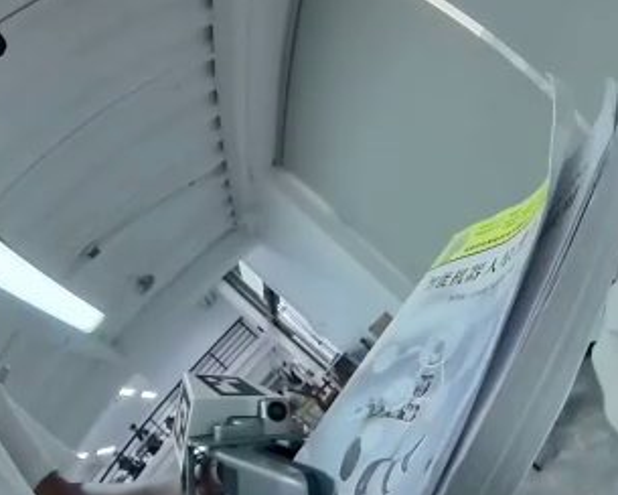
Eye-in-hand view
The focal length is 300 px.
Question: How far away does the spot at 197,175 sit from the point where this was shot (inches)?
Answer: Maybe 109.8 inches.

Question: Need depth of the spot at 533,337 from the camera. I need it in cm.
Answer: 6.7 centimetres or so.

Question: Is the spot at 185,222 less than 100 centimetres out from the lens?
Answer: No.

